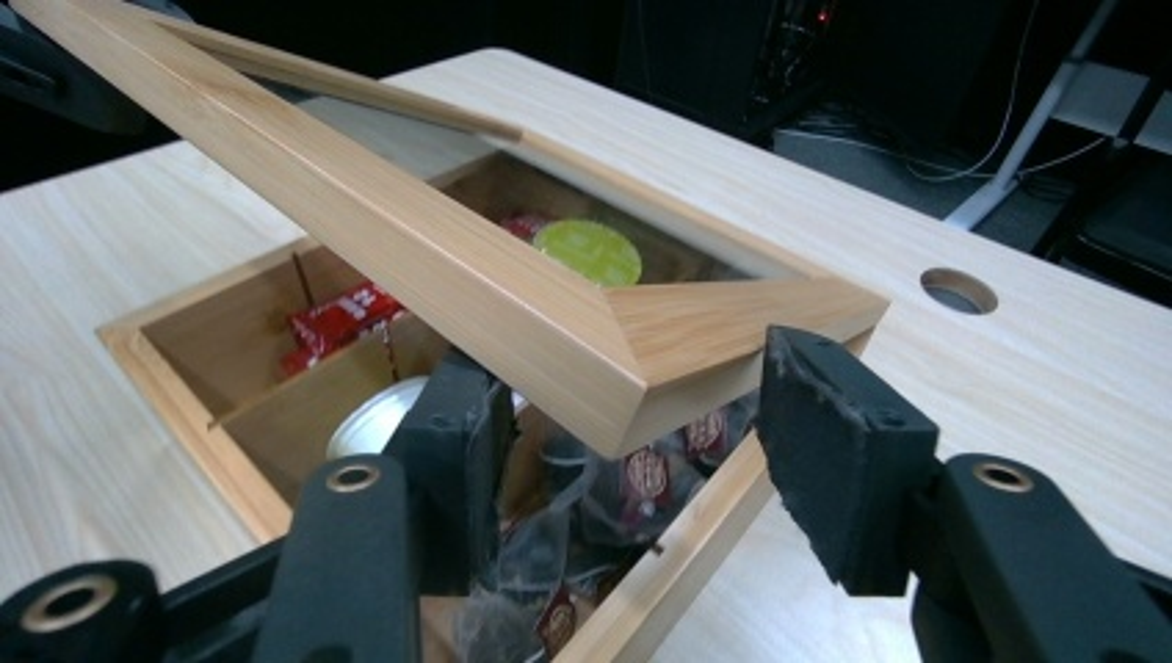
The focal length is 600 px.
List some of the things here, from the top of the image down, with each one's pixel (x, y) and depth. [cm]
green round container: [598, 252], 28.9 cm
red candy wrapper: [363, 308], 27.5 cm
wooden box: [208, 357], 26.5 cm
white round can: [371, 426], 23.2 cm
clear plastic snack packet: [709, 440], 22.0 cm
clear plastic snack packet: [628, 501], 20.0 cm
clear plastic snack packet: [529, 611], 19.2 cm

